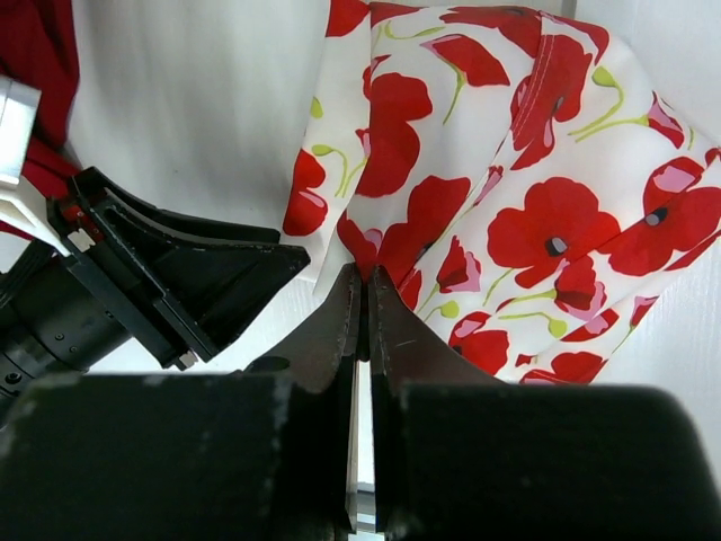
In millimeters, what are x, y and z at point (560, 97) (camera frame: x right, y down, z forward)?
(109, -96, 243)

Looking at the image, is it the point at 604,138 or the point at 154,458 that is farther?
the point at 604,138

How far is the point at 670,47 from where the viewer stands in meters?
0.247

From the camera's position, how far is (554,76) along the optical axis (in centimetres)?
23.6

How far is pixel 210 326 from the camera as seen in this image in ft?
0.782

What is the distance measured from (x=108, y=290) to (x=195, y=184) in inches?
6.20

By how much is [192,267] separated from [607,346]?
0.835 ft

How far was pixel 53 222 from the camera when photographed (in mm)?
199

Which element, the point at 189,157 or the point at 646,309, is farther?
the point at 189,157

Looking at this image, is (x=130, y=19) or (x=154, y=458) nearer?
(x=154, y=458)

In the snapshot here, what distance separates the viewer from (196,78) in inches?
13.11

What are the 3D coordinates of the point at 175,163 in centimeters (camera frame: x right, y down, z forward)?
(-14.9, -8.4, 34.7)

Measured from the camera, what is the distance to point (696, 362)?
10.59 inches

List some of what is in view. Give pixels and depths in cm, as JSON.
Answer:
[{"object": "skirt", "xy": [541, 214], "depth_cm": 26.4}]

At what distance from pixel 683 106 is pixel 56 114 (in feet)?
1.415

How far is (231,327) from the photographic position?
0.811 feet

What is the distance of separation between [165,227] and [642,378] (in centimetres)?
30.3

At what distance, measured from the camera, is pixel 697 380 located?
0.887ft
